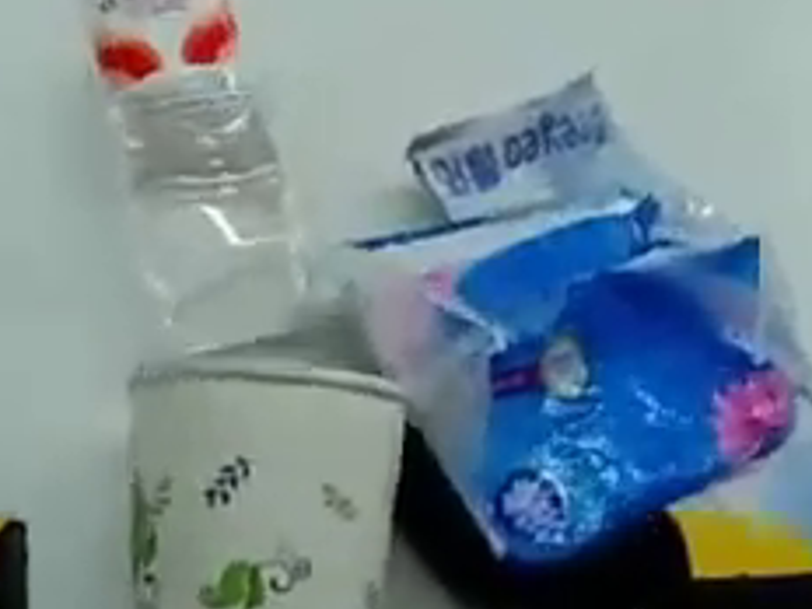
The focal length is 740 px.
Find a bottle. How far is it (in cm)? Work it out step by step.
Location: (190, 169)
Edge pixels: (122, 145), (258, 112)
Span in pixels = sqrt((258 - 122)**2 + (145 - 112)**2) = 140 px
Real span ~ 4.3 cm
Distance from the camera = focal length * real span / span in pixels = 740 * 4.3 / 140 = 22.7 cm
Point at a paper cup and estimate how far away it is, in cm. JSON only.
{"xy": [260, 456], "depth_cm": 14.3}
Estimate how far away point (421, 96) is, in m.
0.306
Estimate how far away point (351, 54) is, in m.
0.312
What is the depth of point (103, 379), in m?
0.211
